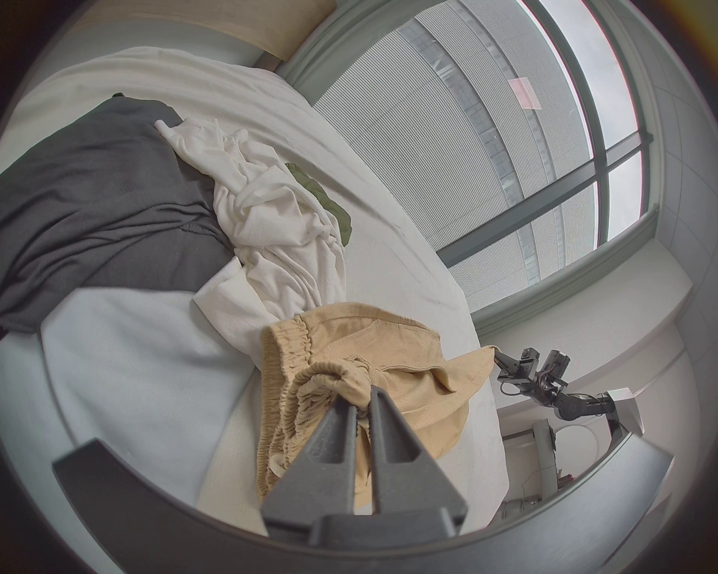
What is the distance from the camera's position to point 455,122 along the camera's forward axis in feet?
2.706

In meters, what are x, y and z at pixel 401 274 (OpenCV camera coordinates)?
(0.107, -0.034, 0.489)

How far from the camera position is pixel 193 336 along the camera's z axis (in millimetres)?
100

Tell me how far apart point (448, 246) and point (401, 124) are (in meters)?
0.942

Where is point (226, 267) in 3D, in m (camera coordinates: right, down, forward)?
(-0.094, -0.015, 0.121)

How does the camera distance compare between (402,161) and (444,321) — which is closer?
(444,321)

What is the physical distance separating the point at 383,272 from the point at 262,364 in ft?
1.067

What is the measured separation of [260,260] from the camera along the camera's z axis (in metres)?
0.138

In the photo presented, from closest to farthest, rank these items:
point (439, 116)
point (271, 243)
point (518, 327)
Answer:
1. point (271, 243)
2. point (439, 116)
3. point (518, 327)

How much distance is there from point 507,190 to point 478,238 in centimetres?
41.0

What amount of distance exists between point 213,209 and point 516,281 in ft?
7.022

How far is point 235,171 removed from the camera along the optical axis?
154mm

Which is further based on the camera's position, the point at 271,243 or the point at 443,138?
the point at 443,138

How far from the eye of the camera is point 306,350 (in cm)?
13.7

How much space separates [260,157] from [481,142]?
1307 millimetres

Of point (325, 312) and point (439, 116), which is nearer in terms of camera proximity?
point (325, 312)

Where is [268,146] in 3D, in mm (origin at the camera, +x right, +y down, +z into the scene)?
(-127, -199, 219)

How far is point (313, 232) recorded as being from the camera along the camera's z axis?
0.173 meters

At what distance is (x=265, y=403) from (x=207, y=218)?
6.00 inches

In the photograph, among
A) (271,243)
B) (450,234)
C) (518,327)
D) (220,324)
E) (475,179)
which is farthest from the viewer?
(518,327)

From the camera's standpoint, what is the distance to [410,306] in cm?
45.2

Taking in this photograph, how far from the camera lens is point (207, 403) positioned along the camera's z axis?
0.097m

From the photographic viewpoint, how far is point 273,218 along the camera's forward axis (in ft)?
0.501
